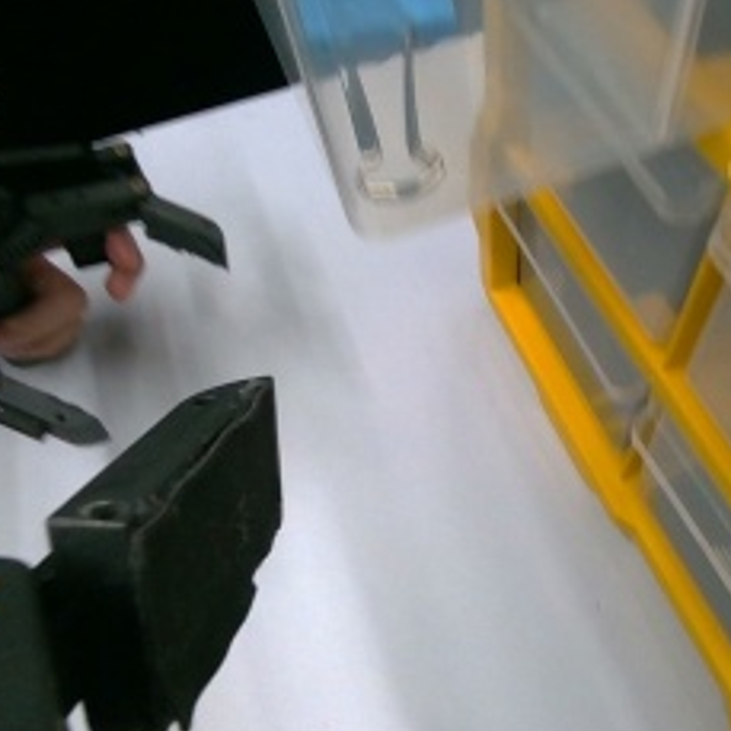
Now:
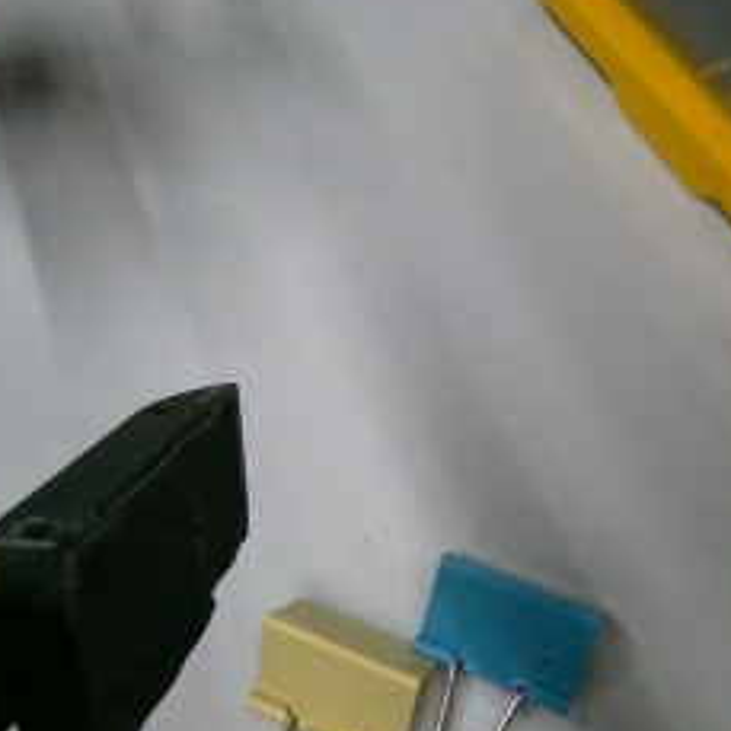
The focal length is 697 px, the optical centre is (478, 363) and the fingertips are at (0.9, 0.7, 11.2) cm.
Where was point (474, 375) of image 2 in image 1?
[418, 618]
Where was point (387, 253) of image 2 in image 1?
[366, 513]
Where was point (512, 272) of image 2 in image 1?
[453, 536]
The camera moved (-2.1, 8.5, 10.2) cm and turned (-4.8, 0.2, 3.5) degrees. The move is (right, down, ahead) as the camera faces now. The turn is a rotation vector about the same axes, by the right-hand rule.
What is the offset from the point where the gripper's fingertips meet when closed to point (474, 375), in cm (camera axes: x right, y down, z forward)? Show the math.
In image 1: (418, 618)
Lens distortion: small
With the camera's turn undone = (418, 618) rotated by (4.8, -0.2, -3.5) degrees = (431, 557)
Parallax in y = 557 - 375 = 182 px
Pixels from centre = 557 - 363 = 194 px
Depth = (focal length * move down - pixels from centre * move ahead) / parallax = (697 * 8.5 - 194 * 10.2) / 182 = (5924.5 - 1978.8) / 182 = 3945.7 / 182 = 21.7 cm
Right of the camera = (x - centre x) * depth / focal length = (474 - 478) * 21.7 / 697 = -0.1 cm
Down from the camera = (y - centre y) * depth / focal length = (375 - 363) * 21.7 / 697 = 0.4 cm
From the fingertips = (right, down, depth) - fingertips = (-0.1, 0.4, 21.7) - (0.9, 0.7, 11.2) = (-1.0, -0.3, 10.5) cm
Between the fingers? no
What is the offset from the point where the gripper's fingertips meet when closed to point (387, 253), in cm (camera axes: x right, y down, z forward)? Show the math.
In image 1: (366, 513)
Lens distortion: small
With the camera's turn undone = (366, 513) rotated by (4.8, -0.2, -3.5) degrees = (373, 459)
Parallax in y = 459 - 253 = 206 px
Pixels from centre = 459 - 363 = 96 px
Depth = (focal length * move down - pixels from centre * move ahead) / parallax = (697 * 8.5 - 96 * 10.2) / 206 = (5924.5 - 979.2) / 206 = 4945.3 / 206 = 24.0 cm
Right of the camera = (x - centre x) * depth / focal length = (387 - 478) * 24.0 / 697 = -3.1 cm
Down from the camera = (y - centre y) * depth / focal length = (253 - 363) * 24.0 / 697 = -3.8 cm
From the fingertips = (right, down, depth) - fingertips = (-3.1, -3.8, 24.0) - (0.9, 0.7, 11.2) = (-4.0, -4.5, 12.8) cm
Between the fingers? no
